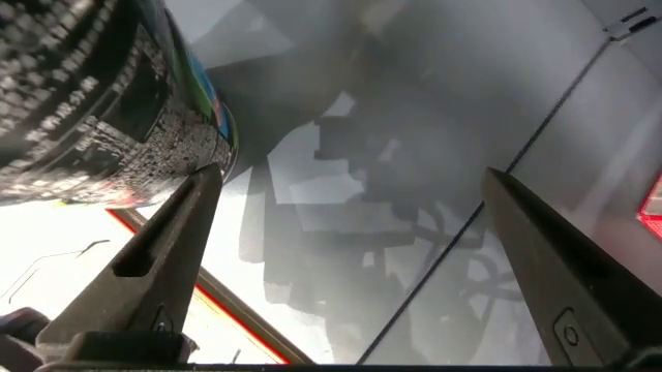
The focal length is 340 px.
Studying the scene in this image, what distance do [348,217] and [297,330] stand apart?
0.067 meters

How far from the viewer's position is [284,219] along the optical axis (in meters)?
0.188

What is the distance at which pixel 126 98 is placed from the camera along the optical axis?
0.071 metres

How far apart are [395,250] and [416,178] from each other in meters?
0.046

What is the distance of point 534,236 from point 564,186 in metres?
0.171

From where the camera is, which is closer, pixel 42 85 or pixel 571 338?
pixel 42 85

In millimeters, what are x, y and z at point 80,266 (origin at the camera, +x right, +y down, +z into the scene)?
(-124, 40, 167)

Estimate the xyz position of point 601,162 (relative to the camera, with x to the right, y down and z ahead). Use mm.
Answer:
(190, -16, 233)

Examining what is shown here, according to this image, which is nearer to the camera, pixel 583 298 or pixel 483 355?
pixel 583 298

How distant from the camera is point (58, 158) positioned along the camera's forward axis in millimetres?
68

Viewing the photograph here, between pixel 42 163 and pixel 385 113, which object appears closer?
pixel 42 163

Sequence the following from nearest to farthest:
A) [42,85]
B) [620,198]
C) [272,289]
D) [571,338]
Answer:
[42,85]
[571,338]
[272,289]
[620,198]

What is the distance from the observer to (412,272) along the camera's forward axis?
19.7 cm

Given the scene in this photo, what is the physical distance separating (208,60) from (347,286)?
0.152 meters

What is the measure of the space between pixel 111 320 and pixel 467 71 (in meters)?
0.229

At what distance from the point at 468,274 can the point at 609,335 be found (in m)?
0.145

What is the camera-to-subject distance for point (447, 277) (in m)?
0.201

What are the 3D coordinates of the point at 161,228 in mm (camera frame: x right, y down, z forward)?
(-44, 11, 89)

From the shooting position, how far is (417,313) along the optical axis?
0.195 metres

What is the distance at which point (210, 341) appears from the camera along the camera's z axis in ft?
0.584

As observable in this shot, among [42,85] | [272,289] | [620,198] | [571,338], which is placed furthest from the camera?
[620,198]

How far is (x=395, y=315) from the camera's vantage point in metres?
0.193

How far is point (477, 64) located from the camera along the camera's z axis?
22.3 centimetres
